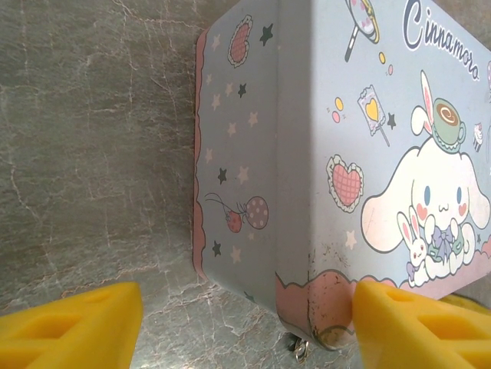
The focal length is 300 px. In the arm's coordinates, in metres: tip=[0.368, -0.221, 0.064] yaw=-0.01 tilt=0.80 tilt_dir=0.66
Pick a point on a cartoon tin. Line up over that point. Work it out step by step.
Cartoon tin: at (253, 154)
Going straight down, the gripper lands at: (245, 297)
Gap right in the image ≈ 0.008 m
Gap up in the image ≈ 0.045 m
Image right, in the arm's axes = (cos(yaw), sin(yaw)) = (cos(-0.01), sin(-0.01)) = (1.000, -0.010)
Image up, in the arm's axes = (-sin(yaw), cos(yaw)) = (0.010, 1.000)
Move = gap right × image right + gap up × image up = 0.008 × (1.000, -0.010) + 0.045 × (0.010, 1.000) = (0.008, 0.045) m
New position = tip + move = (0.368, -0.221) + (0.008, 0.045) = (0.376, -0.176) m
Distance to move = √(0.008² + 0.045²) = 0.046 m
Lined up before the move (within 0.02 m)? 0.046 ≥ 0.02, so no
